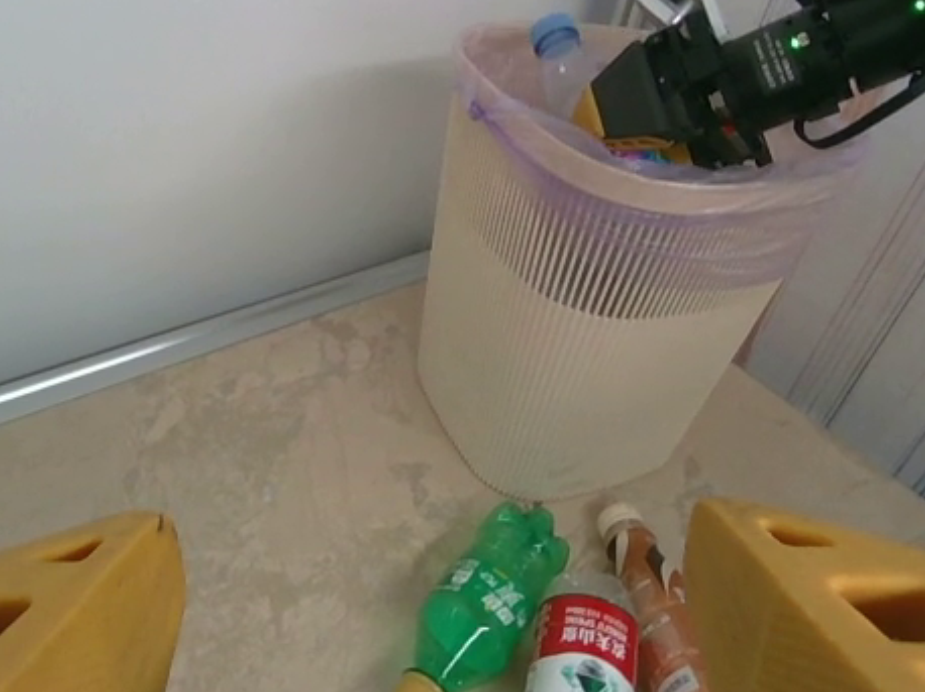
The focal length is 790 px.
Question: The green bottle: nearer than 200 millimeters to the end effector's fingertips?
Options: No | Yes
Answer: No

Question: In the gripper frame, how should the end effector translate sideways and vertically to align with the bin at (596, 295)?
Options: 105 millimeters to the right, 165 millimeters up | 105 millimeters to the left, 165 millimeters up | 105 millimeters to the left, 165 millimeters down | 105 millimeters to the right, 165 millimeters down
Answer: 105 millimeters to the right, 165 millimeters down

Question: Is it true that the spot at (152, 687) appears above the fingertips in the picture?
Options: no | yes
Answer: no

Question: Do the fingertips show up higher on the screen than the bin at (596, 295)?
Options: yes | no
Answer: no

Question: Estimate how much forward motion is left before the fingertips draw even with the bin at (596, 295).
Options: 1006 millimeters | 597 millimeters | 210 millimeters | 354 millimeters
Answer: 354 millimeters

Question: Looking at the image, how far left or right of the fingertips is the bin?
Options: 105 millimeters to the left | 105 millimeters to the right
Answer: 105 millimeters to the right

